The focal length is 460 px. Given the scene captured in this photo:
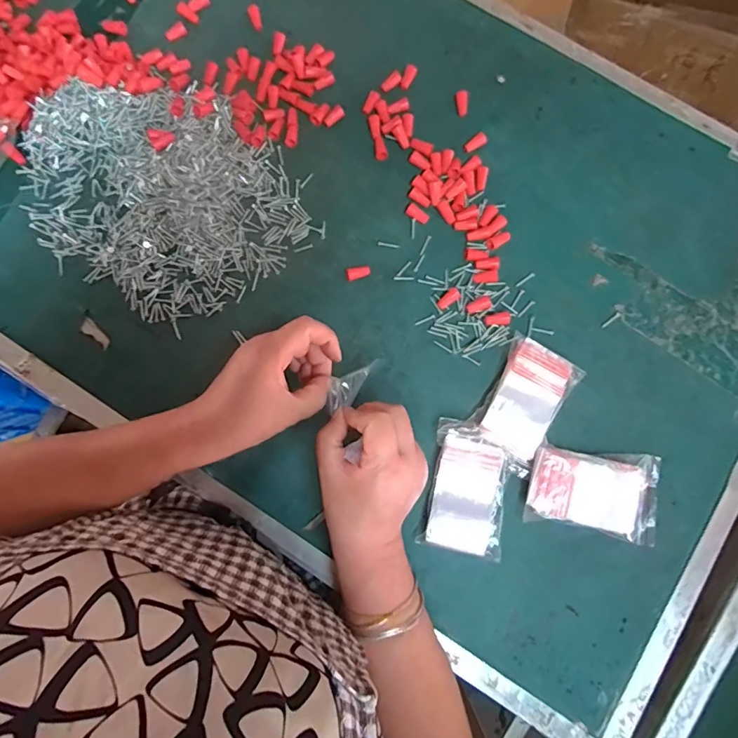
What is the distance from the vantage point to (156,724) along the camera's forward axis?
0.653ft

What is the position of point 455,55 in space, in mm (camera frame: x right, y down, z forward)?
(93, -335, 497)

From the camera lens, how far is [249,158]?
47.0 centimetres

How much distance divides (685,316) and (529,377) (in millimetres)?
176

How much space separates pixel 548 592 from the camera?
0.40 meters

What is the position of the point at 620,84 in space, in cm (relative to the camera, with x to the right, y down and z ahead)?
(27.3, -30.8, 50.4)

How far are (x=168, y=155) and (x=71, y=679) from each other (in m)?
0.44

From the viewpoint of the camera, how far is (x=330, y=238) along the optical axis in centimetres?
46.0

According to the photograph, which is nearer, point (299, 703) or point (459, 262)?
point (299, 703)

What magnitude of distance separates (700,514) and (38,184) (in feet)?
2.33

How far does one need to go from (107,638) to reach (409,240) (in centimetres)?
38.4

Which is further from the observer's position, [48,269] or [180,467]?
[48,269]

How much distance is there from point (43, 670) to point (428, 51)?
58.8 centimetres

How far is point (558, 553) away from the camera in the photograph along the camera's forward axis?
1.315 ft

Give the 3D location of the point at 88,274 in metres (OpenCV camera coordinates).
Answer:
(-0.272, -0.092, 0.451)

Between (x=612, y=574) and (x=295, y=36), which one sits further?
(x=295, y=36)

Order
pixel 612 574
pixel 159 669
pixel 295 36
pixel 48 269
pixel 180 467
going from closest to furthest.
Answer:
pixel 159 669
pixel 180 467
pixel 612 574
pixel 48 269
pixel 295 36

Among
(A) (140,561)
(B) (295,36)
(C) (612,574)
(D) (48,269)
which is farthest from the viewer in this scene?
(B) (295,36)

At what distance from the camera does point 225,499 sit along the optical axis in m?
0.43

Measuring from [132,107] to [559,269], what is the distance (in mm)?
457

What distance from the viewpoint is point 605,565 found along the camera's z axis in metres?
0.41

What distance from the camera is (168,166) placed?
458 millimetres

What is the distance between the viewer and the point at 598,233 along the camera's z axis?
466 mm
